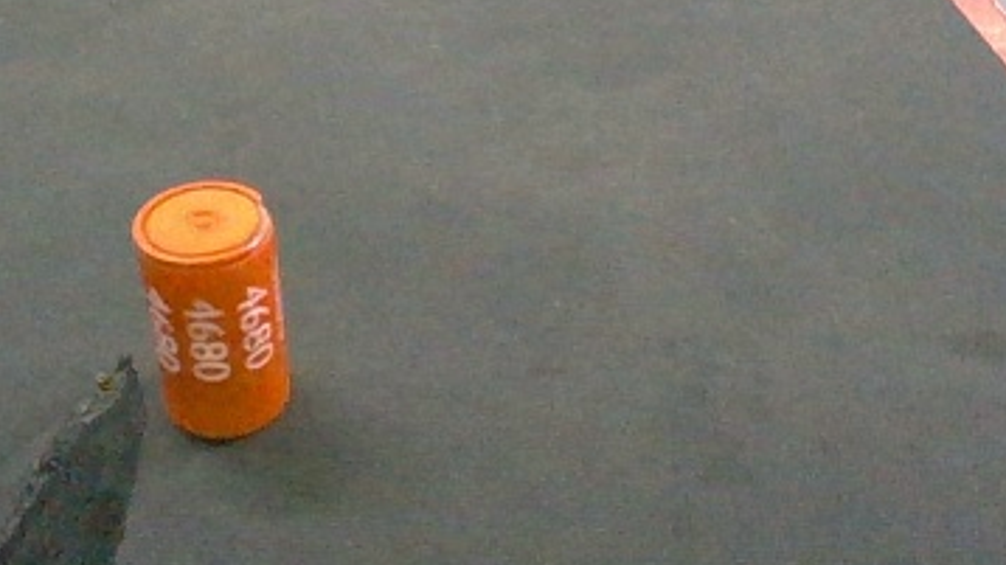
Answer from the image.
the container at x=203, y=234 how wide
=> About 4 cm.
